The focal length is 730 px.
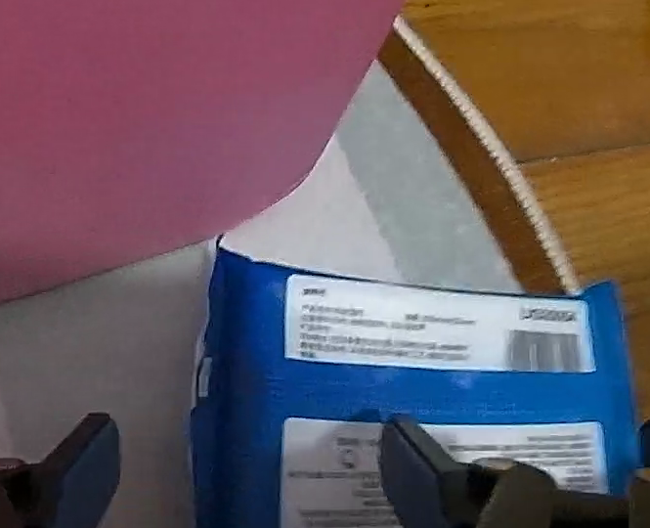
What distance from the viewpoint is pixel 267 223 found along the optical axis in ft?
0.678

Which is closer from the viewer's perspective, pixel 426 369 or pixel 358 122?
pixel 426 369

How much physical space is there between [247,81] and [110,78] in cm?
2.9

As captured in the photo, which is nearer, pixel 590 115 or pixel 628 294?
pixel 628 294

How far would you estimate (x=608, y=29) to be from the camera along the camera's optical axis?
1.082 feet

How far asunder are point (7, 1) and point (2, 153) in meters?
0.036

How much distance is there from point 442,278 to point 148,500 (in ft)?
0.354

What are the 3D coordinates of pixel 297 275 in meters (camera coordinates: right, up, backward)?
(-0.007, -0.003, -0.179)

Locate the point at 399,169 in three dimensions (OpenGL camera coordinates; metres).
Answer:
(0.024, 0.030, -0.233)

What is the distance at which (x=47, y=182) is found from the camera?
13.0 cm

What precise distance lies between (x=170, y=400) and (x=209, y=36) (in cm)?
9.4

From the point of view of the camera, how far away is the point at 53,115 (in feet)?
0.374

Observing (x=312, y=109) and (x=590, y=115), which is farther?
(x=590, y=115)

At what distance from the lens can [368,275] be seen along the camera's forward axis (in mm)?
210

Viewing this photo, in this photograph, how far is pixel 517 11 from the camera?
0.309 metres

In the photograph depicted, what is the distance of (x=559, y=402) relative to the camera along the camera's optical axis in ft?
0.607

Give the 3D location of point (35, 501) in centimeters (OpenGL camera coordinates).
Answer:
(-4.0, -3.4, -9.3)

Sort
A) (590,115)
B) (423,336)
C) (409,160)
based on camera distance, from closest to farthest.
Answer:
(423,336) < (409,160) < (590,115)

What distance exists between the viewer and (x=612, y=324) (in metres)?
0.201

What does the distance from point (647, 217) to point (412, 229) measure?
0.372ft

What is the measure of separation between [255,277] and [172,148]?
45mm

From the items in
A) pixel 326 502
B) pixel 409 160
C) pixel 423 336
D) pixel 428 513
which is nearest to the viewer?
pixel 428 513

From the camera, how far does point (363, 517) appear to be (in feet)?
0.525
